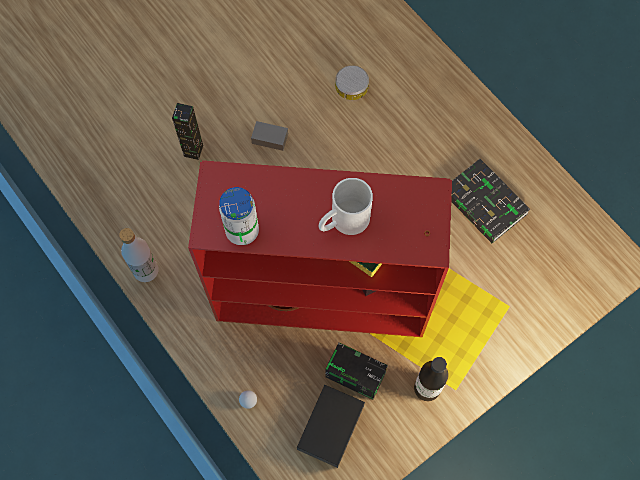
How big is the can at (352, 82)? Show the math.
Real span ≈ 8.3 cm
Edges: (335, 82), (368, 82)
Apparent span = 368 - 335 = 33 px
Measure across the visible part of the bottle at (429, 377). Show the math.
Real span ≈ 5.8 cm
Edges: (419, 372), (444, 385)
Apparent span = √((444 - 419)² + (385 - 372)²) = 28 px
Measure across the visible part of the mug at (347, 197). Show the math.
Real span ≈ 10.2 cm
Edges: (342, 232), (351, 178)
Apparent span = √((351 - 342)² + (232 - 178)²) = 55 px
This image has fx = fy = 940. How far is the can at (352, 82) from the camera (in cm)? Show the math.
Distance from the camera = focal length · real span / apparent span = 940 · 8.3 / 33 = 236.4 cm
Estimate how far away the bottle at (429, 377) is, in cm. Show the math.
Distance from the camera = focal length · real span / apparent span = 940 · 5.8 / 28 = 194.7 cm
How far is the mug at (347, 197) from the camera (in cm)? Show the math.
Distance from the camera = focal length · real span / apparent span = 940 · 10.2 / 55 = 174.3 cm
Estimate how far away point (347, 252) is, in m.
1.699
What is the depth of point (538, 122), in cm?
332.5
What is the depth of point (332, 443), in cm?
201.4
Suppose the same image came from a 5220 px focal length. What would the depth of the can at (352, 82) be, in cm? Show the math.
Distance from the camera = focal length · real span / apparent span = 5220 · 8.3 / 33 = 1312.9 cm
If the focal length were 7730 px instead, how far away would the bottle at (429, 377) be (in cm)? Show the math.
Distance from the camera = focal length · real span / apparent span = 7730 · 5.8 / 28 = 1601.2 cm
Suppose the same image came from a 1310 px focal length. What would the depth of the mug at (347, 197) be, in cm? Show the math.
Distance from the camera = focal length · real span / apparent span = 1310 · 10.2 / 55 = 242.9 cm
